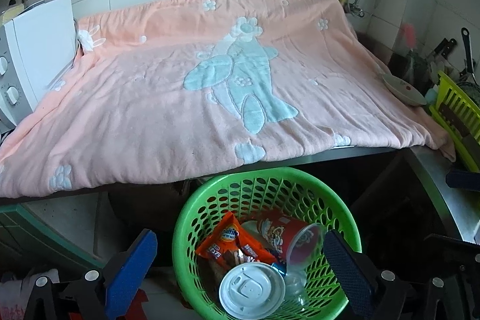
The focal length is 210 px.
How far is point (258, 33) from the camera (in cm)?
56.2
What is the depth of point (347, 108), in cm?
37.2
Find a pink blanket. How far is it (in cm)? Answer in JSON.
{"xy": [181, 87], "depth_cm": 34.8}
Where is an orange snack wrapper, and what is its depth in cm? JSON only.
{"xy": [230, 244], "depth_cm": 29.4}
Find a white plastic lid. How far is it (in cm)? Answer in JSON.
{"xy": [252, 288], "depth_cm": 27.6}
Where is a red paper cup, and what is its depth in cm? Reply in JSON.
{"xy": [293, 238], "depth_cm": 29.9}
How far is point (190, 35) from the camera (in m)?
0.516
